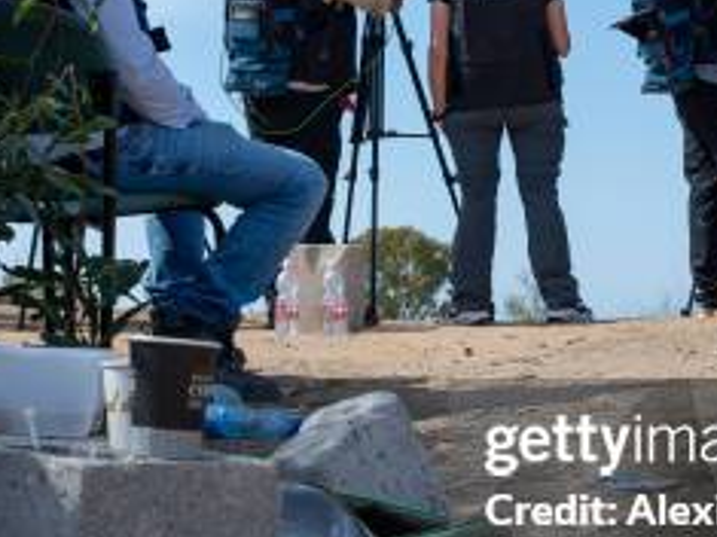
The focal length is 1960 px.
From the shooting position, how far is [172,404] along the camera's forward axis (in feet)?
10.5

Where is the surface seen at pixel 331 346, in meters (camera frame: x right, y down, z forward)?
(-0.12, 0.33, 8.20)

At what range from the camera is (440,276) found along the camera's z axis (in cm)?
1449

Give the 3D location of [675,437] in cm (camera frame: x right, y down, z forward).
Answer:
(81, 43, 501)

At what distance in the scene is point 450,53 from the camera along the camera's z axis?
8410mm

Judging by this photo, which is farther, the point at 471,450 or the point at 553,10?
the point at 553,10

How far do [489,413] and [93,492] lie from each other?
279 centimetres

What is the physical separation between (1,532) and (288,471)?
81 cm

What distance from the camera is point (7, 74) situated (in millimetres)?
4738

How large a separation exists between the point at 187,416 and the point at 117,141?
78.6 inches

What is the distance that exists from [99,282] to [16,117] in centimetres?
52

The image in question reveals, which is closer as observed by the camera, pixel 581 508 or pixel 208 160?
pixel 581 508

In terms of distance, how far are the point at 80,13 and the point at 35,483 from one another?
217 centimetres

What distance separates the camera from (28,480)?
2991 millimetres

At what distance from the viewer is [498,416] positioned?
18.2ft

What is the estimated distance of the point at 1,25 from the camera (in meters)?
4.68

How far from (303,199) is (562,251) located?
3311mm

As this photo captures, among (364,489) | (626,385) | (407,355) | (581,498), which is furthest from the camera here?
(407,355)

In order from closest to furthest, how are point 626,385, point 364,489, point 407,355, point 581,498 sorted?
1. point 364,489
2. point 581,498
3. point 626,385
4. point 407,355

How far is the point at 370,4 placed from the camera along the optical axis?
7.18 meters

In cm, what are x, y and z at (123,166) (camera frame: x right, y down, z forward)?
(-62, -27, 513)

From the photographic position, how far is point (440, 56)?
840 centimetres

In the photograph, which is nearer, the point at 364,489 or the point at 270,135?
the point at 364,489
